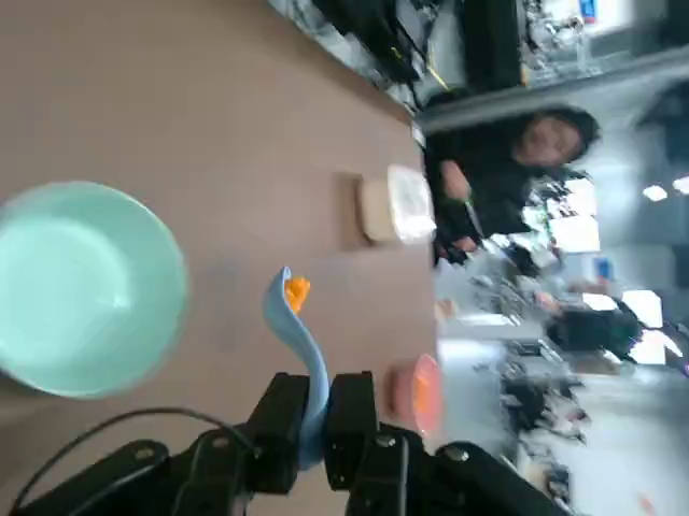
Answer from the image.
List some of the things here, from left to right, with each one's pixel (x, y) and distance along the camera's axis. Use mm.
1. mint green bowl: [94, 284]; 277 mm
2. beige plastic container: [396, 206]; 638 mm
3. pink bowl: [413, 392]; 679 mm
4. orange food piece: [421, 392]; 780 mm

